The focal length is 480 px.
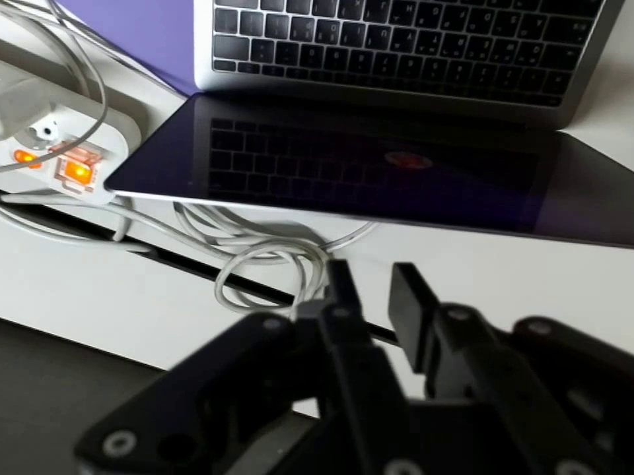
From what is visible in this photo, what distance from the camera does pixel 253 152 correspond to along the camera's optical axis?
274 mm

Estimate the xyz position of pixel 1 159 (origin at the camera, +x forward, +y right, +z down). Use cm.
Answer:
(38.5, -26.1, -6.5)

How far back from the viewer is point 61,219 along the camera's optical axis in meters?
0.468

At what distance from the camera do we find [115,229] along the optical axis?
470 millimetres

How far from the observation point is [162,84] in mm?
389

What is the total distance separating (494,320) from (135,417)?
0.505 metres

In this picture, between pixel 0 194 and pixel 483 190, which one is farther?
pixel 0 194

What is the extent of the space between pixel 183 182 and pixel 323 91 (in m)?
0.201

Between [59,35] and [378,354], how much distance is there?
15.48 inches

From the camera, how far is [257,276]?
1.624 ft

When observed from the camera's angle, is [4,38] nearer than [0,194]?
Yes

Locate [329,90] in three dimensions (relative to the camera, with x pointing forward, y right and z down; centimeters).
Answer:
(38.8, 0.9, -11.8)

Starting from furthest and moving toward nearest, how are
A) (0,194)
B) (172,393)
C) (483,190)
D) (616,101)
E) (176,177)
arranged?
(0,194)
(616,101)
(483,190)
(176,177)
(172,393)

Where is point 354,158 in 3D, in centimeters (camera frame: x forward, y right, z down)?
(28.3, 2.1, -4.6)

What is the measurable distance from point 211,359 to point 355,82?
0.323 meters

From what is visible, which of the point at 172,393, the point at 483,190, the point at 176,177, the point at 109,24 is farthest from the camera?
the point at 109,24

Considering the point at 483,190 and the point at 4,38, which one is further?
the point at 4,38

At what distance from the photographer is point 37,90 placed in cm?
33.8

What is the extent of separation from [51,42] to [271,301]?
1.020 ft

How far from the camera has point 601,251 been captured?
486 mm

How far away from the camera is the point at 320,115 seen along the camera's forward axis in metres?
0.366

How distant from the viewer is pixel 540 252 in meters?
0.487
